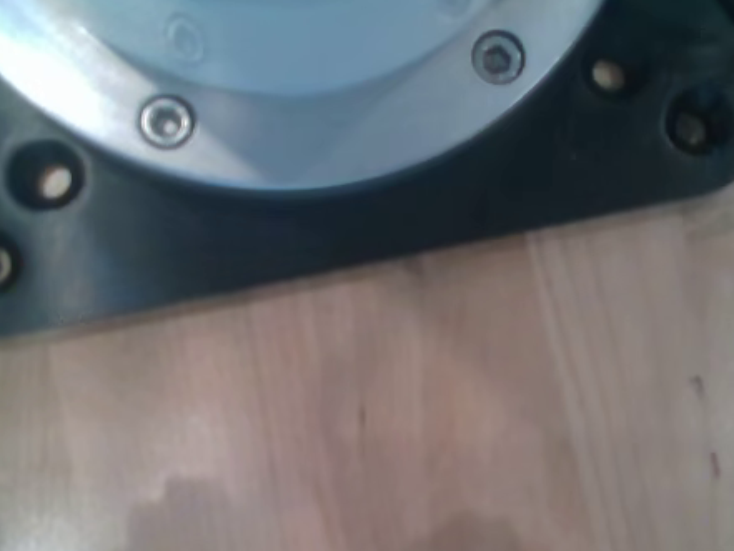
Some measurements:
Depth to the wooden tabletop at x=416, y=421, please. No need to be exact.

Roughly 17 cm

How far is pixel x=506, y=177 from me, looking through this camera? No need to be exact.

Roughly 16 cm

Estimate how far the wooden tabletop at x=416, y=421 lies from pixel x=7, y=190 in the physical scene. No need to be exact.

Roughly 8 cm

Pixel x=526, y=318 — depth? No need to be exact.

Roughly 18 cm

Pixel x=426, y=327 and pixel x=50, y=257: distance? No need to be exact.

Roughly 6 cm

